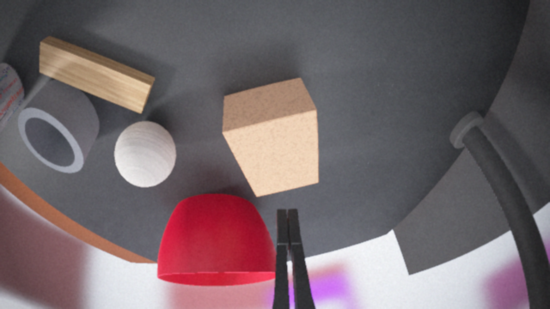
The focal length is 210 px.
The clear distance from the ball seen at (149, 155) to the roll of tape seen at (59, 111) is 1.5 inches.
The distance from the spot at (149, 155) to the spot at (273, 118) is 4.4 inches.
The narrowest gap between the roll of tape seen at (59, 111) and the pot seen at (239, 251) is 6.2 inches.
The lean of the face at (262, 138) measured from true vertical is 90°.
